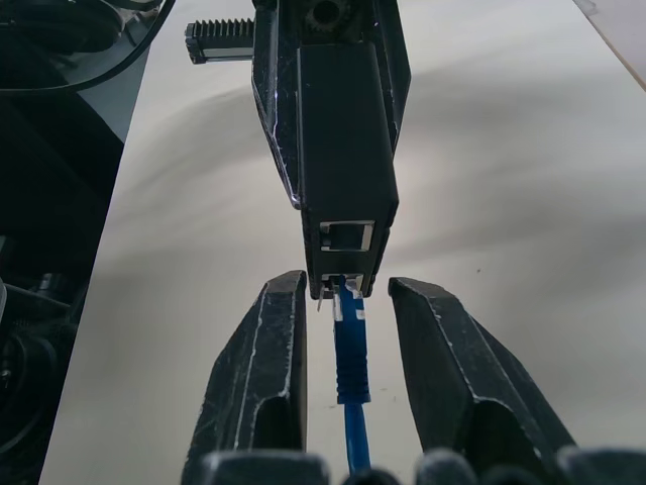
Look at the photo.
Distance from camera: which is greater, the spot at [47, 375] or the spot at [292, 314]? Answer: I think the spot at [47, 375].
Is it the case that the spot at [310, 36] lies farther from the camera than the spot at [367, 108]? Yes or no? Answer: Yes.
the depth at the box located at [343, 152] (centimeters)? Answer: That's 7.8 centimetres.
Looking at this photo, what's the depth of the spot at [312, 129] (centimeters)? Answer: Depth: 8.0 centimetres.
Between the spot at [310, 36] and the box located at [343, 152], how far is it (centimeters)? Answer: About 4.4 centimetres apart.
